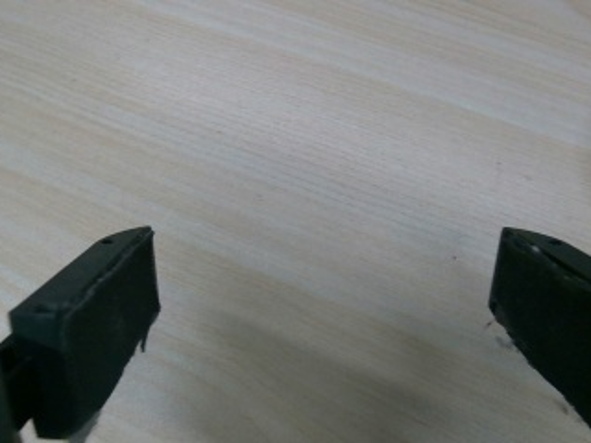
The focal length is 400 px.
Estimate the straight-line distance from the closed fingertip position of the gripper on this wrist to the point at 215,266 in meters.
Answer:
0.038

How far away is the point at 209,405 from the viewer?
0.117 m

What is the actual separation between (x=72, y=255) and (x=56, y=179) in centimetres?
2.9

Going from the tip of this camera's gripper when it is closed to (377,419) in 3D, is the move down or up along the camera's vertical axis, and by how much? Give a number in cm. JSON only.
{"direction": "down", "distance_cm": 5.0}

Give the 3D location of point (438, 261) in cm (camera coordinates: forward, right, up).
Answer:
(12.9, 4.6, -1.3)

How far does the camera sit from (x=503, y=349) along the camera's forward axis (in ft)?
0.394

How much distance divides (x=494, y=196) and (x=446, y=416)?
71mm

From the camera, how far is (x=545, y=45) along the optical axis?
0.153 m

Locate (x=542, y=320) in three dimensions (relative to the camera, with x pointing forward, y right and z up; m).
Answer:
(0.079, 0.048, -0.019)

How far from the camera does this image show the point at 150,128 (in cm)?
14.5

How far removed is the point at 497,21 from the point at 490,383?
13.3cm

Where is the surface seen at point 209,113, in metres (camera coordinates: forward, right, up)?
(0.146, -0.031, 0.039)

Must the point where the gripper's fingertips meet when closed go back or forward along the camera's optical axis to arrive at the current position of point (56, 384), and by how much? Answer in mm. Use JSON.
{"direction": "back", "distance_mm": 52}

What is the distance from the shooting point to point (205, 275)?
128mm

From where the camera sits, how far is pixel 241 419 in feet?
0.378

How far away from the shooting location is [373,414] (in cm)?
11.5

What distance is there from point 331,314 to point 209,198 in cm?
5.6

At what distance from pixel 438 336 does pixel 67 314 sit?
10.1cm

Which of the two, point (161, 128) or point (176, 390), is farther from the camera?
point (161, 128)

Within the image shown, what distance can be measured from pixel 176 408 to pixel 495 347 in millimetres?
96

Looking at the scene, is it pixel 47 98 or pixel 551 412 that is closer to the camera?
pixel 551 412

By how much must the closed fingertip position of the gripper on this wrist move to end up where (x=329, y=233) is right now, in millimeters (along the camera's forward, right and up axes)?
(19, 4, 3)

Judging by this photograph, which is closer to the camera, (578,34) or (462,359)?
(462,359)

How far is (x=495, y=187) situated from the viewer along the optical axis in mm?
136

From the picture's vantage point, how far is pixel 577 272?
72mm
